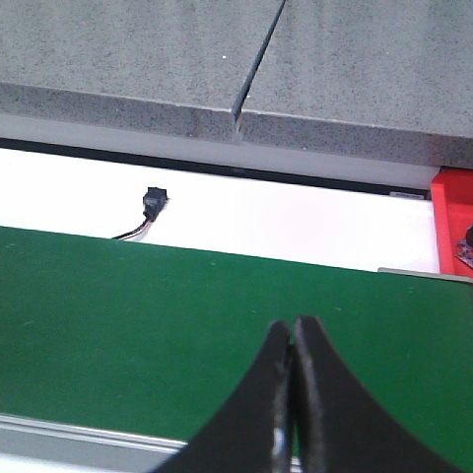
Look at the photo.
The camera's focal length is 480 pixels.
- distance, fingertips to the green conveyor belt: 25.8 centimetres.
